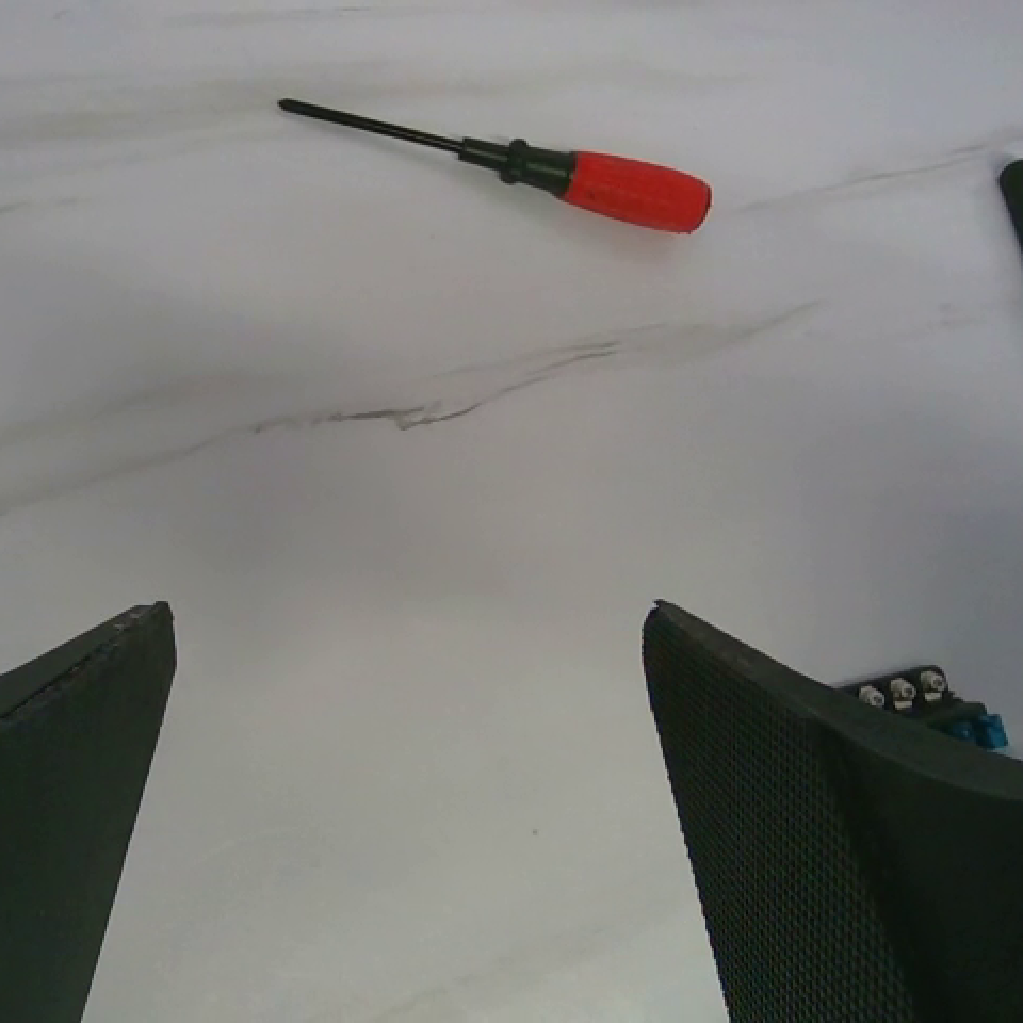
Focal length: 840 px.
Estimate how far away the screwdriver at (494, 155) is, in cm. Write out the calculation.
Actual size ~ 16.6 cm
Opposite edges: (279, 102), (707, 209)
Size in pixels = sqrt((707 - 279)**2 + (209 - 102)**2) = 441 px
Distance = focal length * actual size / size in pixels = 840 * 16.6 / 441 = 31.6 cm
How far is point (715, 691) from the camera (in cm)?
11.5
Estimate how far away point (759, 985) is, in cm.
10.1
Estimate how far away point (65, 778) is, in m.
0.107
